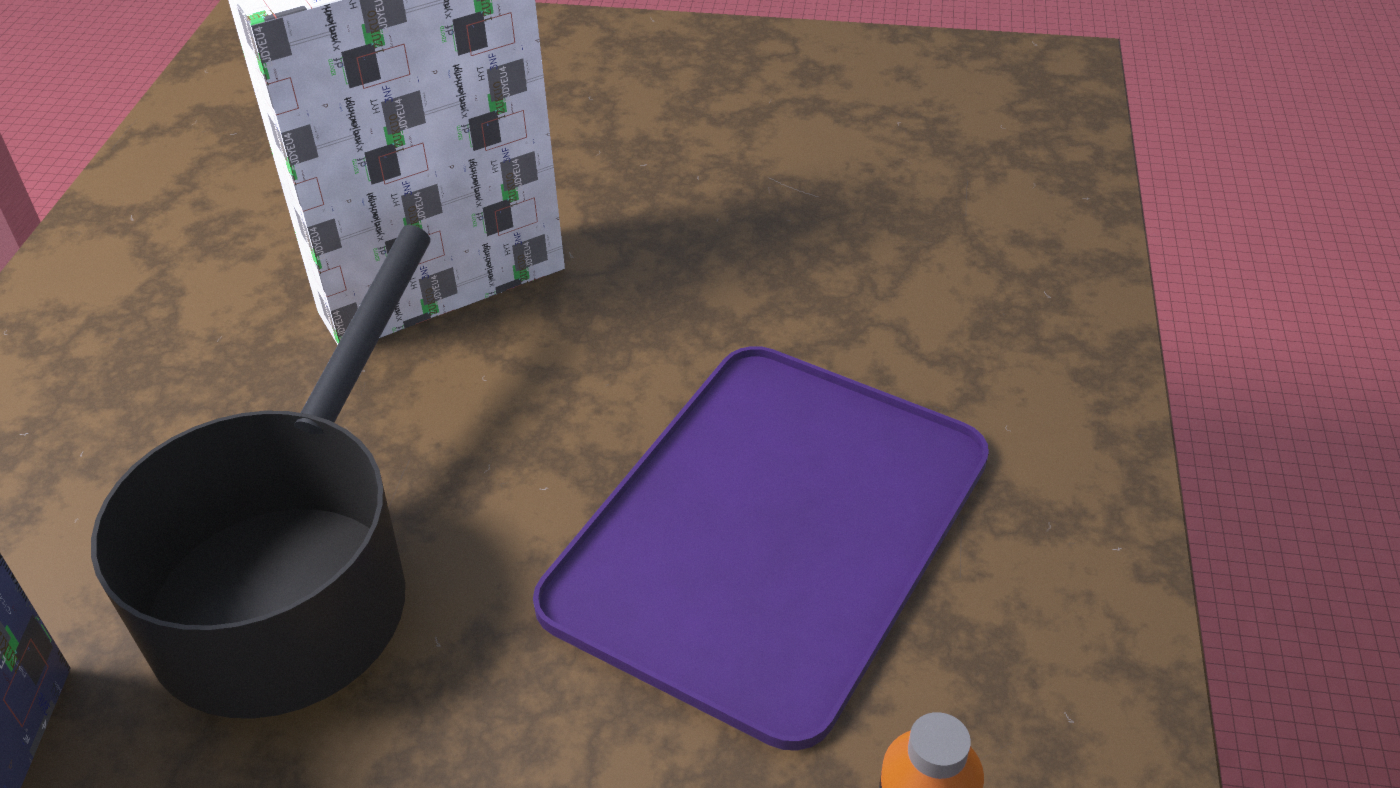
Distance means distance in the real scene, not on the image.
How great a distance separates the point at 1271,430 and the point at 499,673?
1755mm

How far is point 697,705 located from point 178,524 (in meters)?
0.36

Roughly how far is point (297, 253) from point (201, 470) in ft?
1.00

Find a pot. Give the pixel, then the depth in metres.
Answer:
[263,541], 0.901 metres

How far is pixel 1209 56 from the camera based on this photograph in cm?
304.3

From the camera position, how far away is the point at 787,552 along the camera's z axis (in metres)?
0.89

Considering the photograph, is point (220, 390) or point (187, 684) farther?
point (220, 390)

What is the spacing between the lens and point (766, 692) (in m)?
0.81

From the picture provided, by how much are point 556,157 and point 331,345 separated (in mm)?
294

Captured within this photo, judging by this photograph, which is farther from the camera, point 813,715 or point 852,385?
point 852,385

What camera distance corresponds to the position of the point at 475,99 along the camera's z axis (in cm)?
95.9

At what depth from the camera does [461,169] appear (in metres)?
0.99

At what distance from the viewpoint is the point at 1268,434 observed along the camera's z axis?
2209 mm

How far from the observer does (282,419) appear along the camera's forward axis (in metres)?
0.86

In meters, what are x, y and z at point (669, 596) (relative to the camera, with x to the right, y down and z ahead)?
(-0.020, 0.131, 0.865)

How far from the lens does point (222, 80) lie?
132.1cm

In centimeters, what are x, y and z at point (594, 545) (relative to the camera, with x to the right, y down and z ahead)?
(-7.0, 10.1, 89.5)

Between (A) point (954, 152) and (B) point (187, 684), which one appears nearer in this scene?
(B) point (187, 684)
